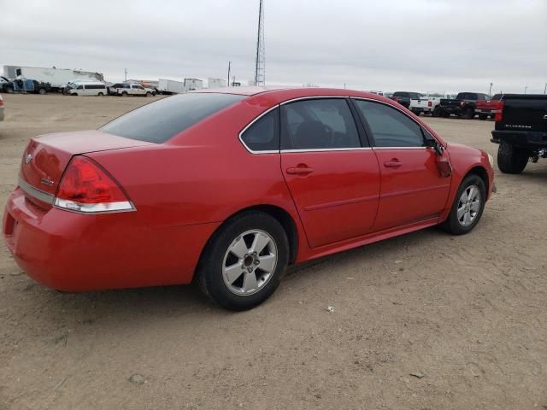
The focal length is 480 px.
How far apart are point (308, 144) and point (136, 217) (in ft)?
4.65

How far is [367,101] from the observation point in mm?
4062

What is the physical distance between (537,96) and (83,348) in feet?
26.2

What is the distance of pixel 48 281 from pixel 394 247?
10.3ft

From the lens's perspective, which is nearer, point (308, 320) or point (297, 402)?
point (297, 402)

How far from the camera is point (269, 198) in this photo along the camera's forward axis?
3148mm

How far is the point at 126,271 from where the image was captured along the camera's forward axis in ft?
8.91

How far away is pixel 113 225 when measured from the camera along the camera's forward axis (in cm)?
259

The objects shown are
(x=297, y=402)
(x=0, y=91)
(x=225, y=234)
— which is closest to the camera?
(x=297, y=402)

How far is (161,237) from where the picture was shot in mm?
2750

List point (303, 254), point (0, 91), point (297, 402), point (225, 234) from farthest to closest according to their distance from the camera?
point (0, 91)
point (303, 254)
point (225, 234)
point (297, 402)

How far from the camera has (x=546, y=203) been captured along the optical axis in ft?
21.8

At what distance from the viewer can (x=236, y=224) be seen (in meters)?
3.02

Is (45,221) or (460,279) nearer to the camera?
(45,221)

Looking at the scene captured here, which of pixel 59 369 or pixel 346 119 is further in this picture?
pixel 346 119

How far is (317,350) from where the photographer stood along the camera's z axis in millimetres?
2822

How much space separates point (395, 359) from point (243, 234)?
1187mm

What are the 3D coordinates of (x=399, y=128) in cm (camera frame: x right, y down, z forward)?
(112, -68, 424)

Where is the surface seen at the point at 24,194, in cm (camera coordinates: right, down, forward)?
(-159, -7, 304)

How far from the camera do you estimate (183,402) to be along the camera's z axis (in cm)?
235

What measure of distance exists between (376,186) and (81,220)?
229 cm

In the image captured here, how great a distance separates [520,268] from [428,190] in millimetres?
1019

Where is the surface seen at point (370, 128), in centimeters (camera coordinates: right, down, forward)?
(80, -63, 396)
